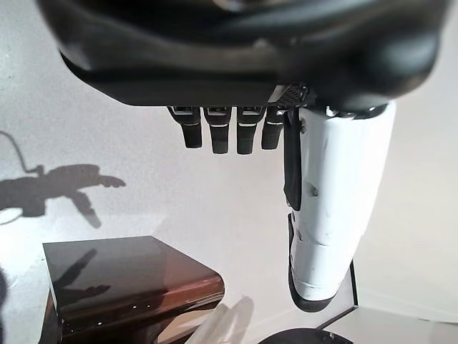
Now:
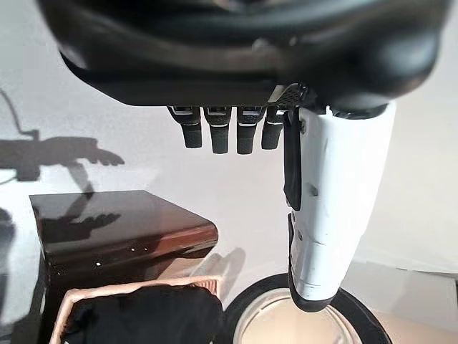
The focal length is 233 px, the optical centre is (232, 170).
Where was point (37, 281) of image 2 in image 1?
[41, 334]
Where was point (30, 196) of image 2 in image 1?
[43, 244]
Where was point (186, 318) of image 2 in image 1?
out of view
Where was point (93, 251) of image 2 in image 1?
[100, 308]
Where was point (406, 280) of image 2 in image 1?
[431, 333]
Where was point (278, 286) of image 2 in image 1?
[288, 343]
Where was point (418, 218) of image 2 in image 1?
[435, 263]
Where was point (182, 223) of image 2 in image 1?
[187, 276]
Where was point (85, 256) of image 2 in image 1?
[93, 313]
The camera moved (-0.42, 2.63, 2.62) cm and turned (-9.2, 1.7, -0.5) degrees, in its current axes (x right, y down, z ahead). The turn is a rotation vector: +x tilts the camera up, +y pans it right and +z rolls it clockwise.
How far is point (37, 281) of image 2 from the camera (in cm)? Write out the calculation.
Same point in image 1: (41, 334)
Lens distortion: small
With the camera's turn undone = (41, 334) rotated by (9.2, -1.7, 0.5) degrees = (46, 285)
Parallax in x = 46 − 37 = 9 px, too small to triangulate
Depth ≈ 60.2 cm
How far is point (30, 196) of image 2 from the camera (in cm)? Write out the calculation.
Same point in image 1: (43, 244)
Lens distortion: small
With the camera's turn undone = (43, 244) rotated by (9.2, -1.7, 0.5) degrees = (38, 204)
Parallax in x = 38 − 30 = 8 px, too small to triangulate
Depth ≈ 58.2 cm
